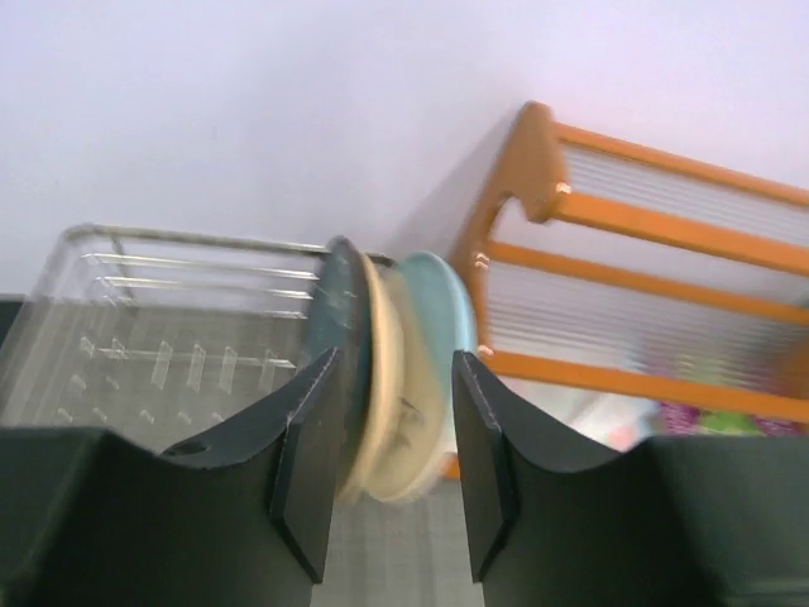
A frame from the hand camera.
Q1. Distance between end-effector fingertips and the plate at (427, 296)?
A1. ~250 mm

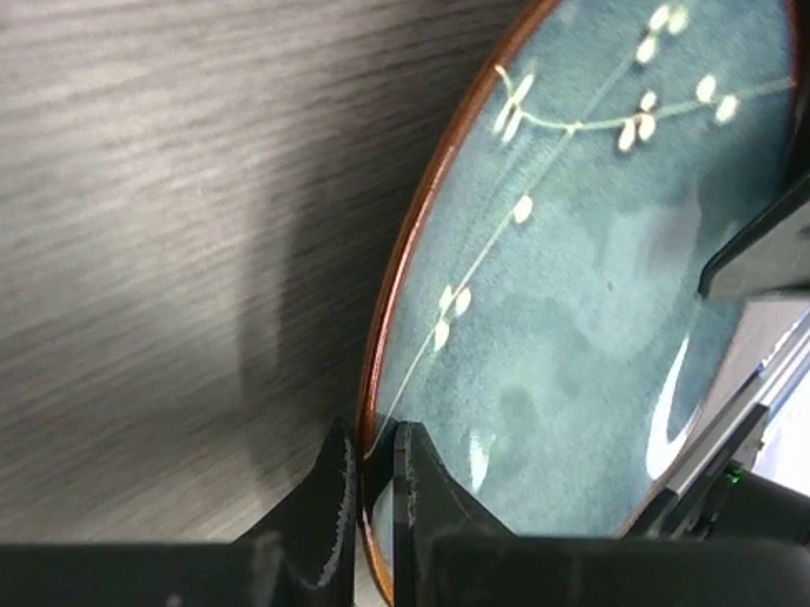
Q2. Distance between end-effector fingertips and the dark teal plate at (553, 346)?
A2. ~75 mm

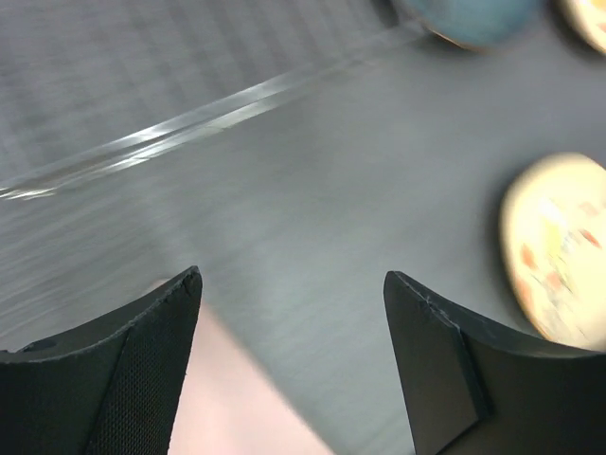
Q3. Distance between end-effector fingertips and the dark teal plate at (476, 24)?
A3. ~403 mm

